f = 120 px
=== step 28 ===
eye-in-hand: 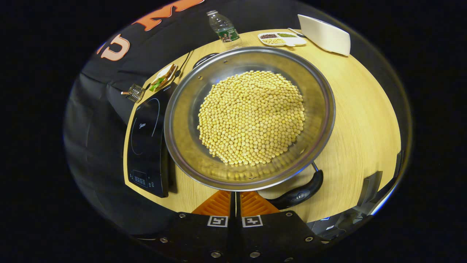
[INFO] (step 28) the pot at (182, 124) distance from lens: 20.5 centimetres
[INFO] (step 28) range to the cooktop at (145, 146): 23.7 centimetres
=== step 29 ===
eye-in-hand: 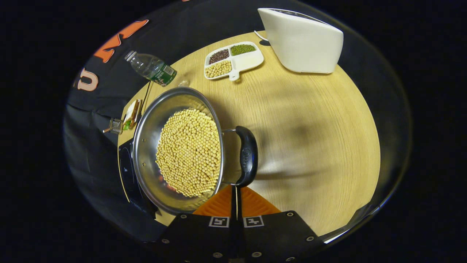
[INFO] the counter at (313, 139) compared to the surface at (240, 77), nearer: The counter at (313, 139)
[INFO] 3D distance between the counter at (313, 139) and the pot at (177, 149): 26.5 centimetres
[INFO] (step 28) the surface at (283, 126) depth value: 15.9 centimetres
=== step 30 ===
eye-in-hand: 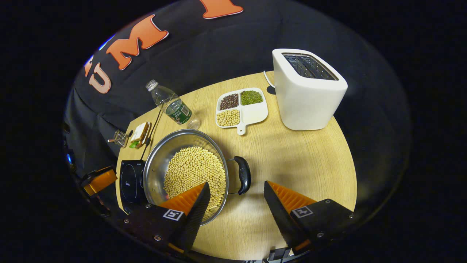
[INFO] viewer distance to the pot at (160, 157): 28.7 centimetres
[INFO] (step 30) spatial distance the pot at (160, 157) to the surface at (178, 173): 7.9 centimetres
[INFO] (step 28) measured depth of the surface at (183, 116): 21.1 centimetres
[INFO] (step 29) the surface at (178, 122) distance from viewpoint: 24.6 centimetres
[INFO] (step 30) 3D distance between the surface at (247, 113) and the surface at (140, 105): 64.7 centimetres
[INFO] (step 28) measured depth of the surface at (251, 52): 16.6 centimetres
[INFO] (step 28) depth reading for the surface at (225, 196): 10.4 centimetres
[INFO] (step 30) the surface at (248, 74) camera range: 46.0 centimetres
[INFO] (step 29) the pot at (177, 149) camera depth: 23.4 centimetres
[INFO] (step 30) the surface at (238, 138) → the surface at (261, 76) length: 33.0 centimetres
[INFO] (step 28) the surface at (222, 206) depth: 8.4 centimetres
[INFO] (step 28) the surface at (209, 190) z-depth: 19.5 centimetres
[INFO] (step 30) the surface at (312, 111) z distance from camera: 17.5 centimetres
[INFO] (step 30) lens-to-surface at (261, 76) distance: 41.8 centimetres
